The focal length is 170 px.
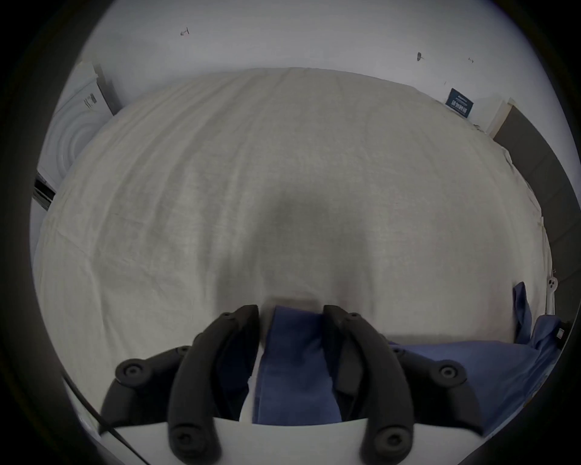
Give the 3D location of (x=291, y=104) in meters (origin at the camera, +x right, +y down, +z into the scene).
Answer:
(0.001, -0.208, 0.230)

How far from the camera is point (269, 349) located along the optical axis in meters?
0.10

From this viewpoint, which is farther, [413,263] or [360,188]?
[360,188]

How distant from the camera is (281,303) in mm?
107

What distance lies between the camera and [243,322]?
86 mm

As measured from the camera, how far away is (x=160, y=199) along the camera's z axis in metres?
0.14

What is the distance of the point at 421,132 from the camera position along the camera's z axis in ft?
0.72

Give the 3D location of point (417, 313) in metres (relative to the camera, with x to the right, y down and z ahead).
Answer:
(0.100, 0.064, 0.102)

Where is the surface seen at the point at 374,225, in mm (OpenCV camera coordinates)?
(70, -6, 133)

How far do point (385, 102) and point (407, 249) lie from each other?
0.36 meters

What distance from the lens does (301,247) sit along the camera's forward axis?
0.408 ft

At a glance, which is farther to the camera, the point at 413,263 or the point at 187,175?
the point at 187,175

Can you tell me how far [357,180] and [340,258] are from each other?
83 millimetres

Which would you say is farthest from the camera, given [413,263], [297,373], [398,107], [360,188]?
[398,107]

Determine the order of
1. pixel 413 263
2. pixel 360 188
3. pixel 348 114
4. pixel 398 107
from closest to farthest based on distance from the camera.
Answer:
1. pixel 413 263
2. pixel 360 188
3. pixel 348 114
4. pixel 398 107

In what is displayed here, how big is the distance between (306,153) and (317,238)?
9.8cm

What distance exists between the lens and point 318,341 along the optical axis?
0.10 metres

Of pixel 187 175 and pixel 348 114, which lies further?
pixel 348 114

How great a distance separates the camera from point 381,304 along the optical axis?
10.7 centimetres

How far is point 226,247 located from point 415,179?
21.2 cm

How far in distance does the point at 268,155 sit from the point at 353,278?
142mm

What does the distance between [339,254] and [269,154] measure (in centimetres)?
12.2

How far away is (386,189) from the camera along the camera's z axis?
15.1 cm
